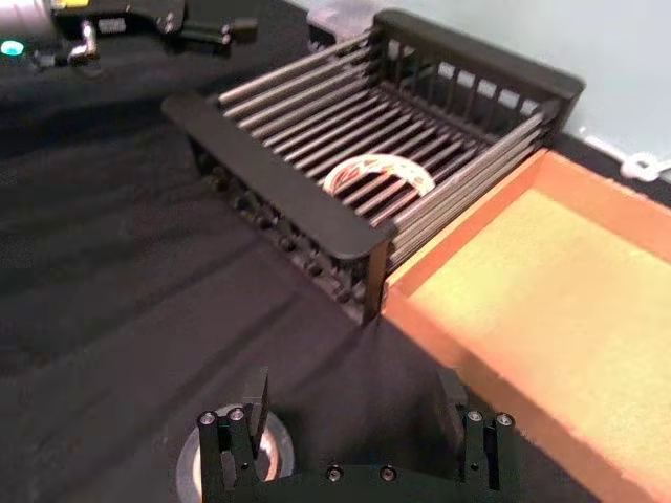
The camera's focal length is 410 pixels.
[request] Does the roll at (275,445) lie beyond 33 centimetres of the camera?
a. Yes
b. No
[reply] b.
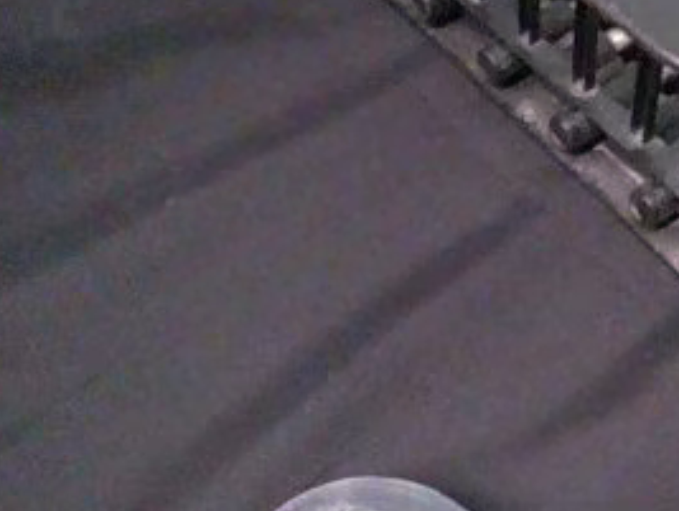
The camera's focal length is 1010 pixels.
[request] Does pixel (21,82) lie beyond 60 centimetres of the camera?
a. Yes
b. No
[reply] b.
